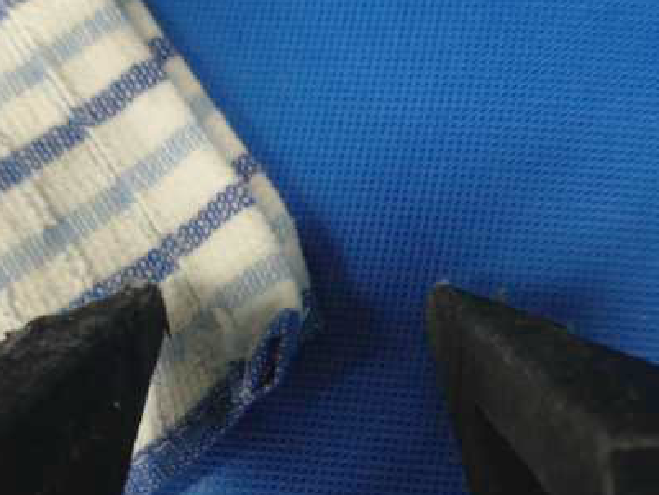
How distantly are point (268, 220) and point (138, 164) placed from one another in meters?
0.02

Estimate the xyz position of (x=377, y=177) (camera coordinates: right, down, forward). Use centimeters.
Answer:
(0.8, -1.2, 18.3)

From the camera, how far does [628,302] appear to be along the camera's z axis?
0.581 feet

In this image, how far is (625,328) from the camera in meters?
0.18

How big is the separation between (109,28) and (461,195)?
6.6 cm

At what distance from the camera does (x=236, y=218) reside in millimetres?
169

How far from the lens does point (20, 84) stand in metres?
0.17

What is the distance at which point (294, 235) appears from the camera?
0.17 m

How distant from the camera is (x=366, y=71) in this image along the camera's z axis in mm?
188

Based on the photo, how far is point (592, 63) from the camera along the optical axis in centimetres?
18.7

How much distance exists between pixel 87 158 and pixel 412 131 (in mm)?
56

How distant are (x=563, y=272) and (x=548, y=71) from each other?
3.6 centimetres

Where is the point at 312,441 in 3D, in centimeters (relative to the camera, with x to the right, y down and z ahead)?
(-0.3, 3.2, 17.4)

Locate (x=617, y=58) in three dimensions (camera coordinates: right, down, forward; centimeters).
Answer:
(5.0, -3.3, 18.6)

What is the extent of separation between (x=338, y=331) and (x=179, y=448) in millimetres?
33

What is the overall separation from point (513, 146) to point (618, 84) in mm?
21

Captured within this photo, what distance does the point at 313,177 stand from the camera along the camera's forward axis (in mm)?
183

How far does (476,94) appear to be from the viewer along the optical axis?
0.19 metres
